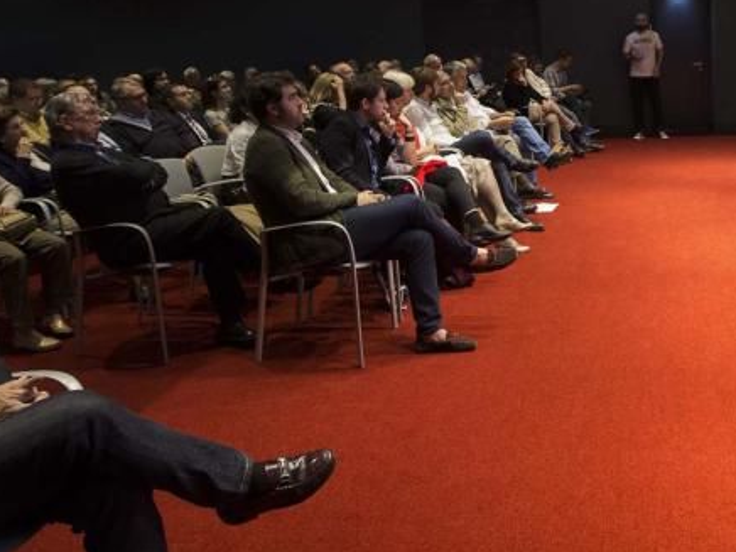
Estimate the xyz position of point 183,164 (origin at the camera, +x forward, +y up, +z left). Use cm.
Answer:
(443, 61, 93)

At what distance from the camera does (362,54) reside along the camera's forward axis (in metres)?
11.3

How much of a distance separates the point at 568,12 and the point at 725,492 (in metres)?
9.19

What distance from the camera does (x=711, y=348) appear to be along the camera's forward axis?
3101 millimetres

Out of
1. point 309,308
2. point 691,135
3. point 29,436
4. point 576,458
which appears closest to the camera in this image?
point 29,436

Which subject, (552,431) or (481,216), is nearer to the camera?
(552,431)

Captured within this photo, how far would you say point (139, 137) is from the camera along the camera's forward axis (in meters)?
4.89

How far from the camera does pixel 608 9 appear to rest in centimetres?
996

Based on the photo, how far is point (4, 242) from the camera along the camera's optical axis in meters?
3.92

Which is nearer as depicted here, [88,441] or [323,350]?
[88,441]

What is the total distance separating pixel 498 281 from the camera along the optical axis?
4.37m

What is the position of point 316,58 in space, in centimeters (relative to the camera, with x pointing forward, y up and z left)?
(1142, 315, 68)

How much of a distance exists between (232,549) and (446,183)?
8.43 ft

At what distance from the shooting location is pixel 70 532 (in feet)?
8.45

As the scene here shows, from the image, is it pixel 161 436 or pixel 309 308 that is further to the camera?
pixel 309 308

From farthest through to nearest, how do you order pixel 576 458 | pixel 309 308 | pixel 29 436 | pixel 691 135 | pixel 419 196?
1. pixel 691 135
2. pixel 309 308
3. pixel 419 196
4. pixel 576 458
5. pixel 29 436

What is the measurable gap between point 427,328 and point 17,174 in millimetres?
2319

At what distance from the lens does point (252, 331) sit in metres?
3.87

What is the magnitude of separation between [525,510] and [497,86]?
837 cm

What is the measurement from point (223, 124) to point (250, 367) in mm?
3689

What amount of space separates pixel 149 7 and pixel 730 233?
32.1 ft

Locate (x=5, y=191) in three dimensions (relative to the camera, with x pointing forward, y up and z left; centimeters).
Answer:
(421, 44, 167)

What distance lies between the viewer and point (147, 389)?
342cm
